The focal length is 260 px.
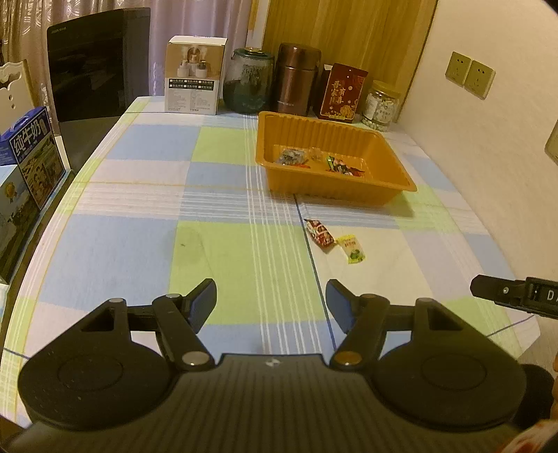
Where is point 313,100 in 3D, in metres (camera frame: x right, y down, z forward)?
(0.119, -0.344, 0.689)

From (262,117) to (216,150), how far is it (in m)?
0.108

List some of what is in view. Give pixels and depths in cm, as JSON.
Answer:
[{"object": "orange plastic tray", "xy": [391, 153], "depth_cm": 46.5}, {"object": "white box", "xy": [194, 75], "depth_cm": 51.1}, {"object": "black appliance", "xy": [94, 66], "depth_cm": 57.0}, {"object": "red-brown snack packet", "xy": [319, 232], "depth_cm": 34.6}, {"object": "brown canister", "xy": [296, 78], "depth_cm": 58.2}, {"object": "red tin", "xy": [344, 92], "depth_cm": 62.5}]

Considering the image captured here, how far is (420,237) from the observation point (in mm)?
399

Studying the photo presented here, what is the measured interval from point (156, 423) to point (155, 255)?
0.929 ft

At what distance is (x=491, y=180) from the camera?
17.51 inches

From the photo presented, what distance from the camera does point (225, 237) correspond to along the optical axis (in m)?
0.335

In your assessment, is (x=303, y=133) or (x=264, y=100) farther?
(x=264, y=100)

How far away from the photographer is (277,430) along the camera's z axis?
0.038m

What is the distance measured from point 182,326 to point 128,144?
0.491m

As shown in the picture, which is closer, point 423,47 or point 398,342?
point 398,342

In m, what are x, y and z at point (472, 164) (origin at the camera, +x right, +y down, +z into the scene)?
(0.505, -0.140, 0.504)

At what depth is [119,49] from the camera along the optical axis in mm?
556

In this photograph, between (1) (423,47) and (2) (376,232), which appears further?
(1) (423,47)

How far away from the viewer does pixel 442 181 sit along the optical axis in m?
0.567

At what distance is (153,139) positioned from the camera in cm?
47.2

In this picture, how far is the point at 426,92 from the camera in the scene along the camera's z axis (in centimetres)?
64.1

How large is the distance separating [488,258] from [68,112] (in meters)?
1.278
